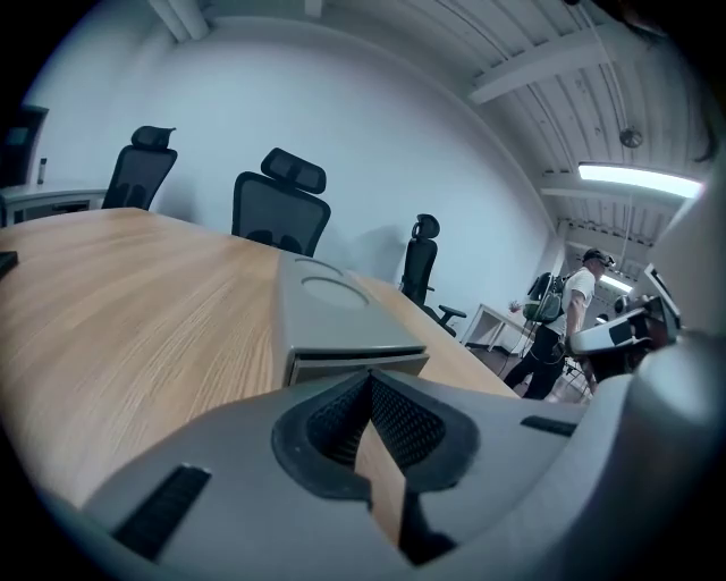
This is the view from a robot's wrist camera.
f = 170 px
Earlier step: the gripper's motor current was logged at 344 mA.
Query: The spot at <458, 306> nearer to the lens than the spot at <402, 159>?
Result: Nope
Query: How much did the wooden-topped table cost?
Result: The photo doesn't show what the table cost, so I can't tell.
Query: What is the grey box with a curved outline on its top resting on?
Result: The wooden tabletop.
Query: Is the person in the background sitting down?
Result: No, they're upright.
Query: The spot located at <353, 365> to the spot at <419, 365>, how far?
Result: 2.7 inches
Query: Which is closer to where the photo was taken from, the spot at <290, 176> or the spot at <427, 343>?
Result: The spot at <427, 343>
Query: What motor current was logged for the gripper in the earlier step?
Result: The gripper's motor current was logged at 344 mA.
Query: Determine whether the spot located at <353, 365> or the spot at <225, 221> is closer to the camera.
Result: The spot located at <353, 365>
